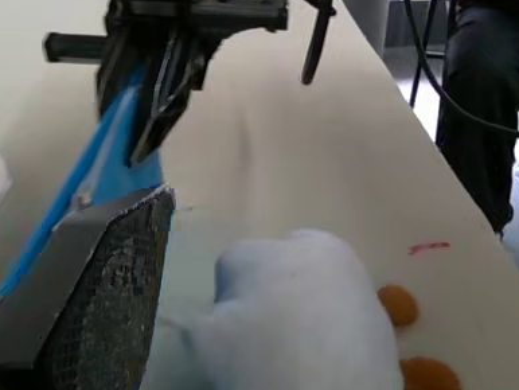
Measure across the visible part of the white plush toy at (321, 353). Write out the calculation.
Actual span ≈ 6.2 cm
Edges: (207, 376), (395, 339)
Span in pixels = √((395 - 207)² + (376 - 339)²) = 192 px
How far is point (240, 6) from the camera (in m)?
0.24
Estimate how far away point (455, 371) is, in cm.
19.9
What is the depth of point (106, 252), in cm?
7.1
